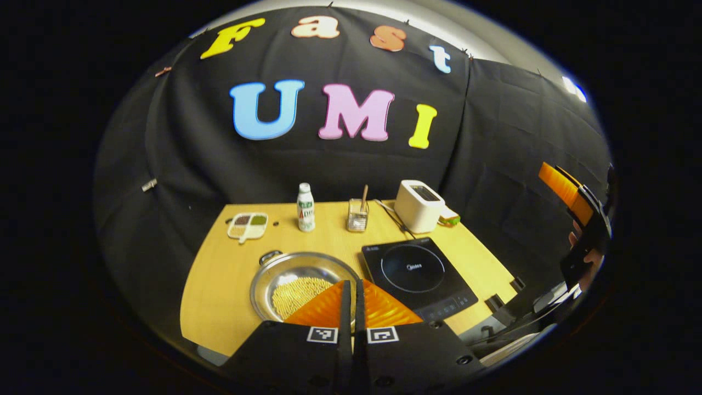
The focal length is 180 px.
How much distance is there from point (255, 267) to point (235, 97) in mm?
763

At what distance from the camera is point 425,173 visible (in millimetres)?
1038

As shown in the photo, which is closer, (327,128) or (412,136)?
(327,128)

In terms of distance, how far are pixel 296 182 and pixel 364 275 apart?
0.59 m

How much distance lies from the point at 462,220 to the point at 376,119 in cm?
90.5

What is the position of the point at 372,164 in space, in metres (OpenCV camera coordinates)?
(0.113, -0.219, 0.900)

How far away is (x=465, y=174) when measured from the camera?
96.3cm

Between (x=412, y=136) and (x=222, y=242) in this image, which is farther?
(x=412, y=136)

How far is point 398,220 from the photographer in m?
0.76

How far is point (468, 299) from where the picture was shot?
12.70 inches

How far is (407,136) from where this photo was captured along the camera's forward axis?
0.87m

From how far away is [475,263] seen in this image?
49.8 cm

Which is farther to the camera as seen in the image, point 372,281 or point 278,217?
point 278,217

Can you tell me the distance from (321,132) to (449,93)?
0.83m

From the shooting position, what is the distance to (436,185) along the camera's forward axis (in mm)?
1125

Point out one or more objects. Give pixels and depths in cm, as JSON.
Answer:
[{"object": "white toaster", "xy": [419, 206], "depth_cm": 61.8}, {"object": "wooden table", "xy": [219, 285], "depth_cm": 35.6}, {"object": "black induction cooktop", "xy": [417, 271], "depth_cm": 43.4}, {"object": "small bottle", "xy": [306, 207], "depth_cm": 59.8}, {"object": "steel pot", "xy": [298, 272], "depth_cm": 43.7}, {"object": "stick", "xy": [365, 195], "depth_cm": 71.3}]

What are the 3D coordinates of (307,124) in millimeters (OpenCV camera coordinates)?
(-192, -386, 695)

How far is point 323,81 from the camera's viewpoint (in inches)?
23.51
